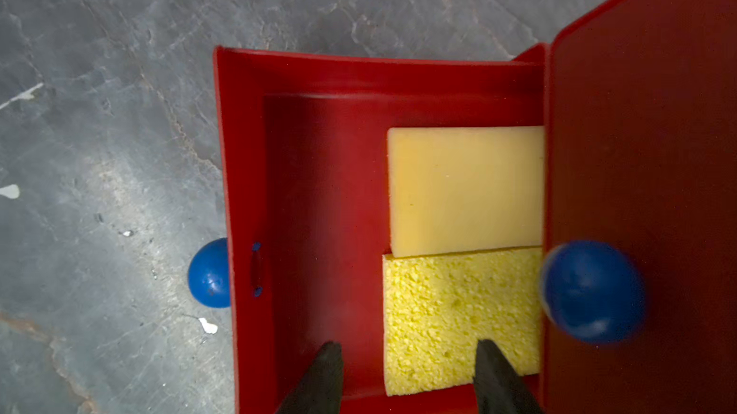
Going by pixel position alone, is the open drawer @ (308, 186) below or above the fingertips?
above
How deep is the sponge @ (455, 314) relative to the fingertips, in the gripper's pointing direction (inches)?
3.0 inches
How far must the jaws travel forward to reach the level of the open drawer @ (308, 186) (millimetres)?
107 millimetres
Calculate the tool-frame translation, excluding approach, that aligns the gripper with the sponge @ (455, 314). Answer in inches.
right 1.1 inches / down 2.8 inches
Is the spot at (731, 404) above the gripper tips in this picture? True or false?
false
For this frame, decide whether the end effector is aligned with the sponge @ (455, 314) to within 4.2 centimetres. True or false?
false
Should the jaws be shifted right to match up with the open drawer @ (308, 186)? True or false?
false
